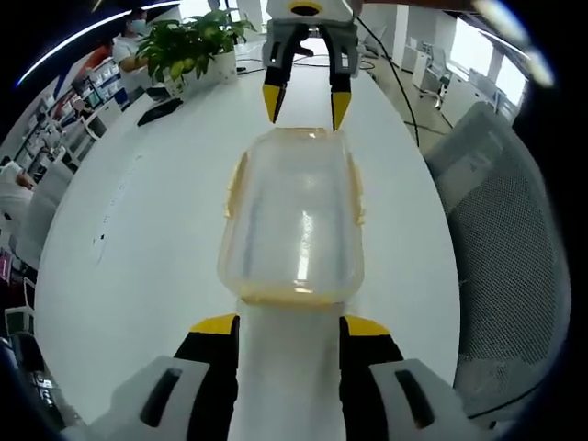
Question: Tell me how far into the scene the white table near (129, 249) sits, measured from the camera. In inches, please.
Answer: roughly 8.9 in

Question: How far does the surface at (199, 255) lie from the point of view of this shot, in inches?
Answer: roughly 8.6 in

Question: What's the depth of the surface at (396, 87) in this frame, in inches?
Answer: roughly 87.3 in

